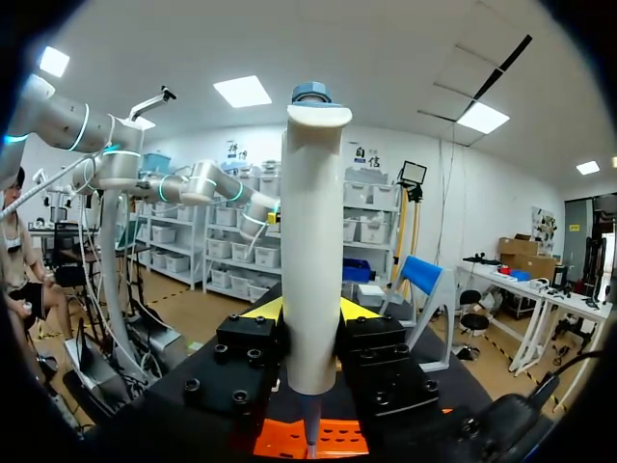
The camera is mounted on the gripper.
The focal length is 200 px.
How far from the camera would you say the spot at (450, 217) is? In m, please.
2.504 m.

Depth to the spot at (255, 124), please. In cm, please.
Around 293.9 cm.

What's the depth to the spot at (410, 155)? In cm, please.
Maybe 260.8 cm.

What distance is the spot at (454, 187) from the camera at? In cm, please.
The camera is 250.3 cm from the spot at (454, 187).

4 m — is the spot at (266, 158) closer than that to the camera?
Yep

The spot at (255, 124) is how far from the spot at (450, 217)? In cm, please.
About 335.3 cm.

